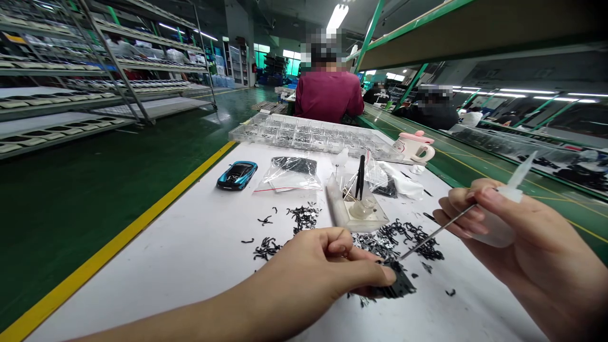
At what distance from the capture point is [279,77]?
7837 millimetres

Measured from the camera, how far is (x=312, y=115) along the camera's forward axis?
3.523 ft

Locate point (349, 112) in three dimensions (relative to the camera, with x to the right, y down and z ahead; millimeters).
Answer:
(318, -622, 1207)

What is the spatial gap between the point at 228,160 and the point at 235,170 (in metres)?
0.071

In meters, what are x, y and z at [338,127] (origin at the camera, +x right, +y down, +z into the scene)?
(0.125, -0.255, 0.664)

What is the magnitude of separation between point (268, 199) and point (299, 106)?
1.079 m

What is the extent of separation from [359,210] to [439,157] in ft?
2.356

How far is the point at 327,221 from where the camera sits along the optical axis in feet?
0.774

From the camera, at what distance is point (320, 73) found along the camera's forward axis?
101.5cm

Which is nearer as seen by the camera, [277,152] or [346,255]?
[346,255]

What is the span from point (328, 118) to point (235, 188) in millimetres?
1040

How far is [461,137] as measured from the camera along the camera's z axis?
1112 mm

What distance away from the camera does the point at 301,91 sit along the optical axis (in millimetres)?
1030

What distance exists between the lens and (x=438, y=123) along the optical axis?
1.474 m

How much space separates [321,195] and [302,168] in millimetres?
96

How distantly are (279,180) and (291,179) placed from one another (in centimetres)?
2.5

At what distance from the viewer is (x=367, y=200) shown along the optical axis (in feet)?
0.681

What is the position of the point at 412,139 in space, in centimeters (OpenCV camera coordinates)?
(33.2, -13.3, 49.0)

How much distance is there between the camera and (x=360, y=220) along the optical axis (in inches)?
8.46
